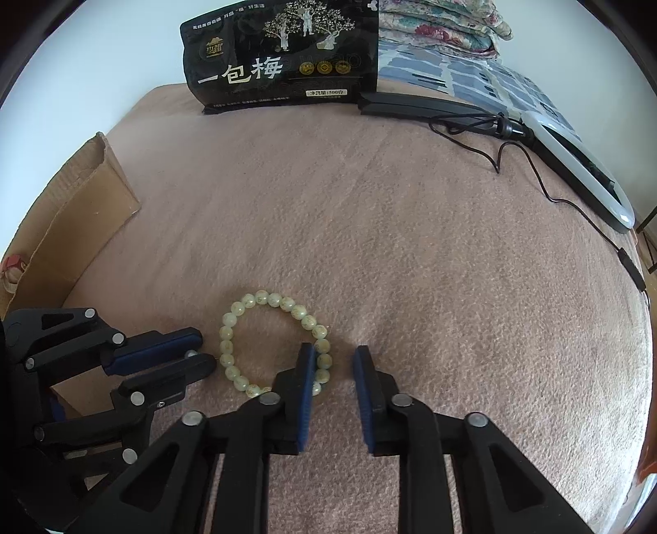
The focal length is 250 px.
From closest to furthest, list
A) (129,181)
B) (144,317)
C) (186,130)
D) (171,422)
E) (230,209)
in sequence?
(171,422)
(144,317)
(230,209)
(129,181)
(186,130)

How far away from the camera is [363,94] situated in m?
0.199

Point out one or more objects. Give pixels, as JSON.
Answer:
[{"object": "ring light", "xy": [575, 164]}]

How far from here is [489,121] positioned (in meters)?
0.199

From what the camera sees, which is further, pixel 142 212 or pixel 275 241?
pixel 142 212

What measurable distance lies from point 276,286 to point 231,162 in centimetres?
13.5

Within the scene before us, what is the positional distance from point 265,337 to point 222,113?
0.294 metres

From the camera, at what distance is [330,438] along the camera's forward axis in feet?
0.337

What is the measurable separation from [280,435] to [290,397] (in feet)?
0.053

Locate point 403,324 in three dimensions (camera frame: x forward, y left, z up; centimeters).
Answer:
(12.6, -3.8, -2.0)

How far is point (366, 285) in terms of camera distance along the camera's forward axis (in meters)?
0.137

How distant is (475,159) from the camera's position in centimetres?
19.3

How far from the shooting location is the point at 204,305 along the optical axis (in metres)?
0.134

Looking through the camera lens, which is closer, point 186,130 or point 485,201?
point 485,201

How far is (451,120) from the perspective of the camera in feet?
0.673

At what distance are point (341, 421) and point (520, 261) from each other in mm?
156

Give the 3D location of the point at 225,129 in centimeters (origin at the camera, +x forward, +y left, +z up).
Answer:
(22.5, 11.6, 17.4)

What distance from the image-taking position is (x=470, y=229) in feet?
0.504
